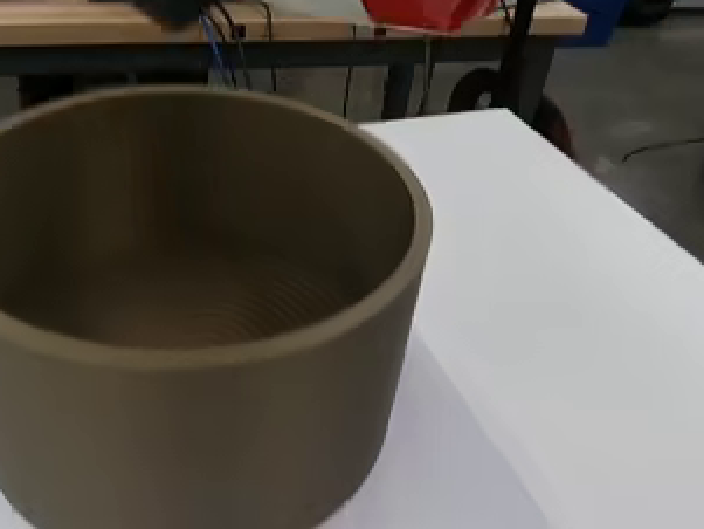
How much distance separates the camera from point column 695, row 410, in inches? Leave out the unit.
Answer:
14.4
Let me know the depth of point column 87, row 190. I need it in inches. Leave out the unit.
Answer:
12.1
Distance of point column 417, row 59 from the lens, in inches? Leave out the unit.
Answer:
46.2
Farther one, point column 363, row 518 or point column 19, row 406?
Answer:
point column 363, row 518
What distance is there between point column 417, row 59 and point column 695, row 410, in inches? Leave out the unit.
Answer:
35.9
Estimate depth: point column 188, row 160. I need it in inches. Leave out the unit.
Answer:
12.7
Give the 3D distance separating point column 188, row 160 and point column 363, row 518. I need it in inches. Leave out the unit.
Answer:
6.8
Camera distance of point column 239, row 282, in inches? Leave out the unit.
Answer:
14.0
